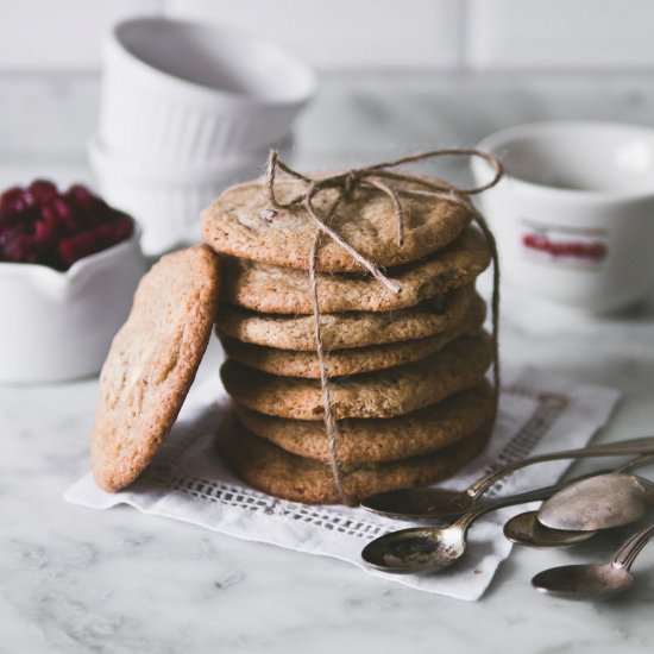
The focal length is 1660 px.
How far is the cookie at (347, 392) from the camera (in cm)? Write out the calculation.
Edges: (225, 391), (490, 365)
Real size ≈ 8.0 cm
Size in the image = √((490 - 225)² + (391 - 365)²) = 266 px
Distance = focal length × real size / size in the image = 1660 × 8.0 / 266 = 49.9 cm
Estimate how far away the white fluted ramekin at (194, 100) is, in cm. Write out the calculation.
Edges: (101, 90), (316, 90)
Real size ≈ 9.1 cm
Size in the image = 316 - 101 = 215 px
Distance = focal length × real size / size in the image = 1660 × 9.1 / 215 = 70.3 cm
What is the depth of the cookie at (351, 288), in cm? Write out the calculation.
Edges: (224, 298), (490, 261)
Real size ≈ 8.0 cm
Size in the image = √((490 - 224)² + (298 - 261)²) = 269 px
Distance = focal length × real size / size in the image = 1660 × 8.0 / 269 = 49.4 cm
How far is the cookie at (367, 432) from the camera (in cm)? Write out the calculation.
Edges: (244, 427), (494, 406)
Real size ≈ 7.7 cm
Size in the image = √((494 - 244)² + (427 - 406)²) = 251 px
Distance = focal length × real size / size in the image = 1660 × 7.7 / 251 = 50.9 cm
